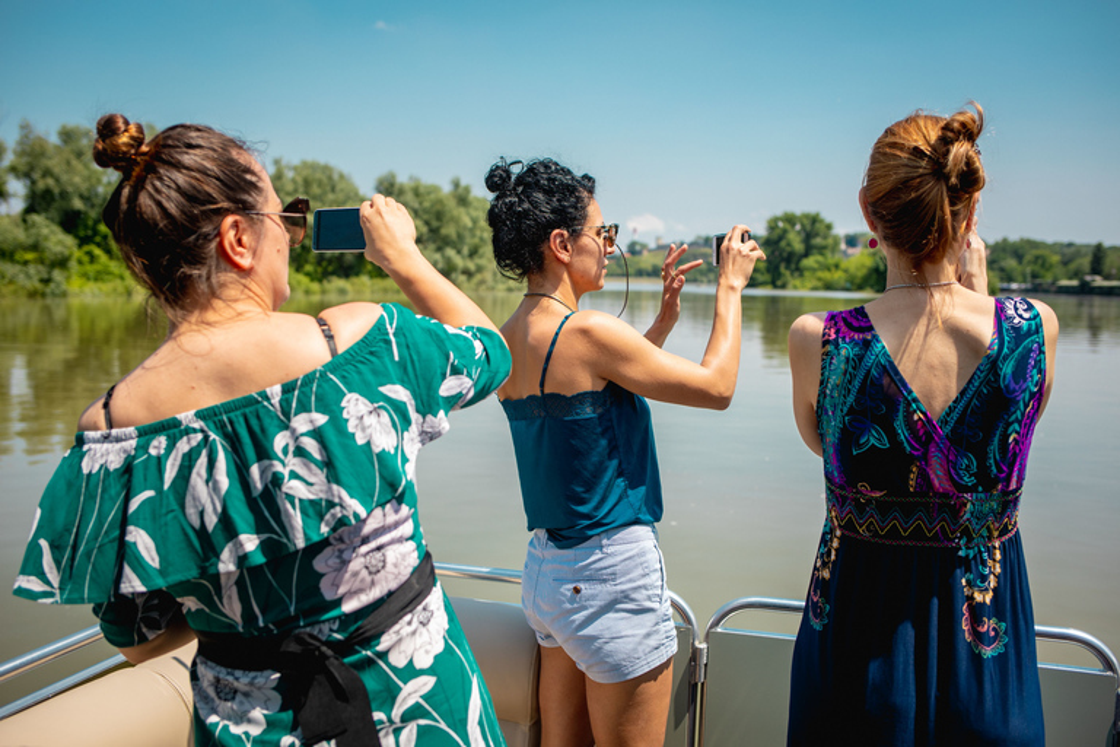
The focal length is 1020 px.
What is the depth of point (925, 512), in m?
1.489
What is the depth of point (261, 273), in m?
1.268
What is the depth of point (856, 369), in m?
1.512
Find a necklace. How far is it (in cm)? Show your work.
Position in the image: (920, 285)
Edges: (883, 289), (955, 282)
Size in the image = sqrt((955 - 883)^2 + (289 - 282)^2) = 72 px
True size ≈ 10.9 cm
Distance from the camera = focal length * true size / size in the image = 1020 * 10.9 / 72 = 154.4 cm
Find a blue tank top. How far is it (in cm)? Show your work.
Position in the image: (584, 460)
Edges: (549, 346), (616, 527)
Size in the image = sqrt((616 - 549)^2 + (527 - 346)^2) = 193 px
True size ≈ 33.4 cm
Distance from the camera = focal length * true size / size in the image = 1020 * 33.4 / 193 = 176.5 cm
